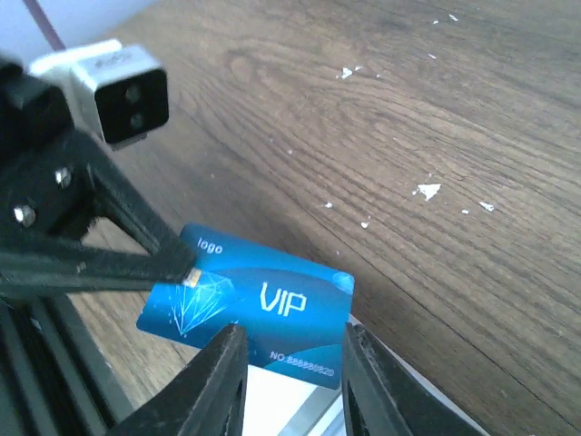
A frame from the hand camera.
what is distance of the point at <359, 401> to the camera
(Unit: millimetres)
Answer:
About 81 mm
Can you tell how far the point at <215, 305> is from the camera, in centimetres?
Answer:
About 14.6 cm
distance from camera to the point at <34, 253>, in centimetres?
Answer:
About 12.8 cm
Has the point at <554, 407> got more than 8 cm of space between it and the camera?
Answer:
Yes
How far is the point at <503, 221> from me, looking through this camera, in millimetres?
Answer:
About 250 mm
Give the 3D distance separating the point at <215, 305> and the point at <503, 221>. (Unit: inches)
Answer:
About 8.4 in
